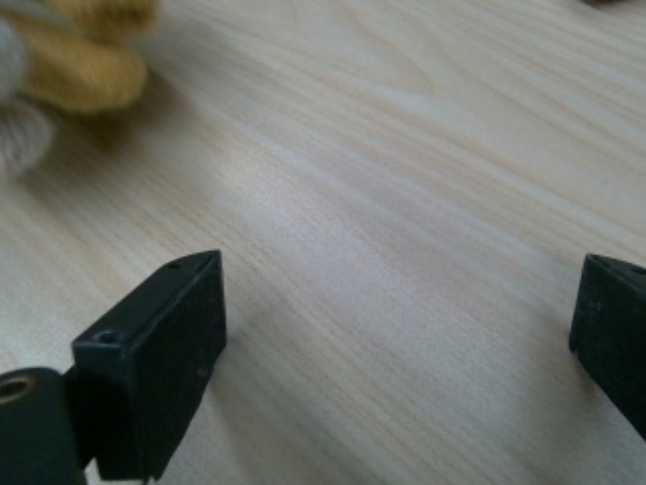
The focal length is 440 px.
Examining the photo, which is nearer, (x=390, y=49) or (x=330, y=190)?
(x=330, y=190)

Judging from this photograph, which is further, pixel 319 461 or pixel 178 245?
pixel 178 245

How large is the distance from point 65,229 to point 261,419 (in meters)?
0.07

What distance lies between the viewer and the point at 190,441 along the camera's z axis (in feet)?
0.31

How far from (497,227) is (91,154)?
119mm

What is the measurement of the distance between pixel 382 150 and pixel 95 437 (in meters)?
0.10

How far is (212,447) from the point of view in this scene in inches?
3.70

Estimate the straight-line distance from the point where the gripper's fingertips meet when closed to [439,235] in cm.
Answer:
1.7

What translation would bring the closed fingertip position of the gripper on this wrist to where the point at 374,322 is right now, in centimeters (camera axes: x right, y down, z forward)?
(-0.5, 1.3, -0.7)

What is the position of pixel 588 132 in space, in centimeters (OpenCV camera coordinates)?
(8.2, -3.4, 12.9)

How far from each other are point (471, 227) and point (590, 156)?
4.6cm

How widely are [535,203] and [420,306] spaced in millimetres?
46

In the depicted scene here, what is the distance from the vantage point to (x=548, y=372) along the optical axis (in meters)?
0.10

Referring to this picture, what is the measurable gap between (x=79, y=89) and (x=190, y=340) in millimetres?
82

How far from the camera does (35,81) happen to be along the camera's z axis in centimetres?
11.7

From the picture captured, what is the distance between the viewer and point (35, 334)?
0.11 m

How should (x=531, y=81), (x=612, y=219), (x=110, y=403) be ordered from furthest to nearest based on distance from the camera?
(x=531, y=81) → (x=612, y=219) → (x=110, y=403)

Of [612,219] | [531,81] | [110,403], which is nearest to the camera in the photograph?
[110,403]

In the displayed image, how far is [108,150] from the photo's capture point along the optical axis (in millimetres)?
135

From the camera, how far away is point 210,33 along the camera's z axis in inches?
6.25

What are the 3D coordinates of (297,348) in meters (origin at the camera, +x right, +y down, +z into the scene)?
(-0.006, 0.025, 0.103)

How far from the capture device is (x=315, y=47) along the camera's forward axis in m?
0.15

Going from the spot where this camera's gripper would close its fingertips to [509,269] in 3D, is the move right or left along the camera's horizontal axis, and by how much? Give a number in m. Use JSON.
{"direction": "right", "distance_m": 0.031}

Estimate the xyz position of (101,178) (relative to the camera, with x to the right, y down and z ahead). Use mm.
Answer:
(-63, -18, 130)

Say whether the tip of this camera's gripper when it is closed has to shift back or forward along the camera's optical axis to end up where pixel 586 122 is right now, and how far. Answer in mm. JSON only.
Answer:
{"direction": "forward", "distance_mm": 20}

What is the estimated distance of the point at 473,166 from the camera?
12.6 cm

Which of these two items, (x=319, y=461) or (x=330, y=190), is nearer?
(x=319, y=461)
